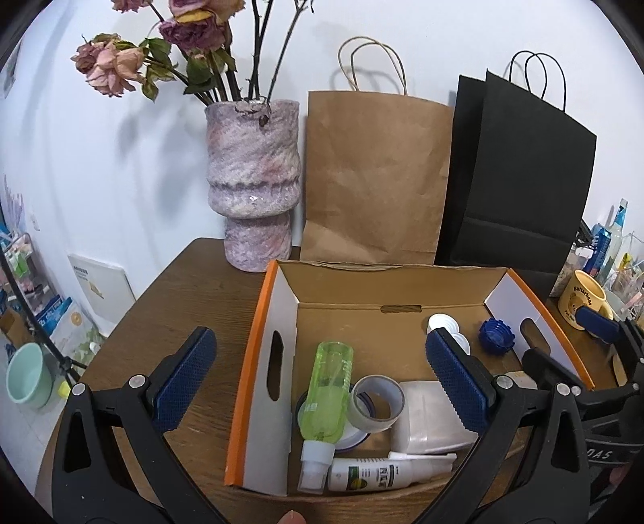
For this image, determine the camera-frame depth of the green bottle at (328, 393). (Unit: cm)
16.3
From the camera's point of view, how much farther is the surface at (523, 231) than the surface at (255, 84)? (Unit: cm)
5.1
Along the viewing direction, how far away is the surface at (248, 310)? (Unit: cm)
28.9
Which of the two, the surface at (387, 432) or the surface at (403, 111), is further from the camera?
surface at (403, 111)
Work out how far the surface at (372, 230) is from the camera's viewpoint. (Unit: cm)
33.8
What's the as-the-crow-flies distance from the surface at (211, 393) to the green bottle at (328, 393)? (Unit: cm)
11.4
